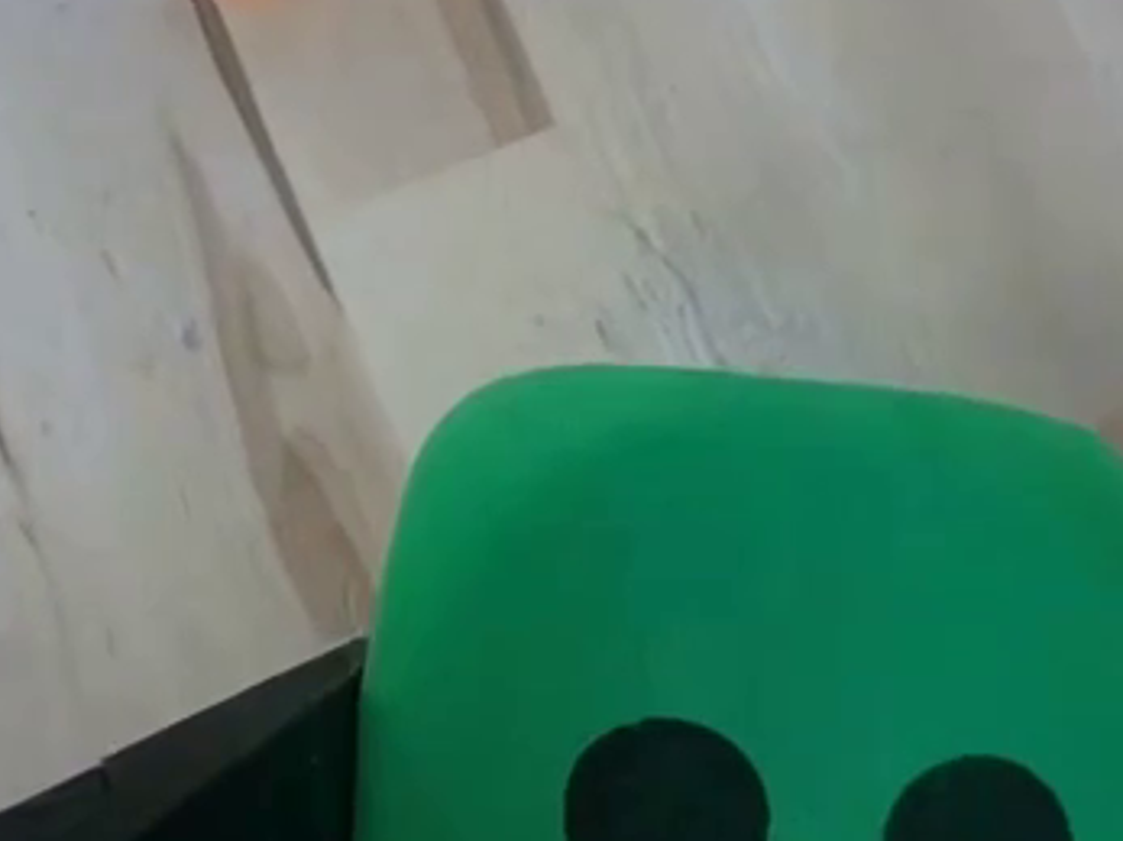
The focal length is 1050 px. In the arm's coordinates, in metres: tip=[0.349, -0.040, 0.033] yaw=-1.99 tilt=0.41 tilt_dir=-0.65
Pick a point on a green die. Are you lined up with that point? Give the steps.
Green die: at (781, 722)
Spot straight below the gripper: (791, 673)
Offset right in the picture ≈ -0.005 m
Offset up in the picture ≈ -0.002 m
Picture right, in the arm's axes = (cos(yaw), sin(yaw)) = (cos(-1.99), sin(-1.99)) = (-0.407, -0.913)
Picture up, in the arm's axes = (-sin(yaw), cos(yaw)) = (0.913, -0.407)
Move = offset right * picture right + offset up * picture up = -0.005 * (-0.407, -0.913) + (-0.002) * (0.913, -0.407) = (0.000, 0.005) m
New position = tip + move = (0.349, -0.040) + (0.000, 0.005) = (0.349, -0.035) m
Distance to move = sqrt(0.000^2 + 0.005^2) = 0.005 m
Lined up (within 0.02 m)? 0.005 < 0.02, so yes
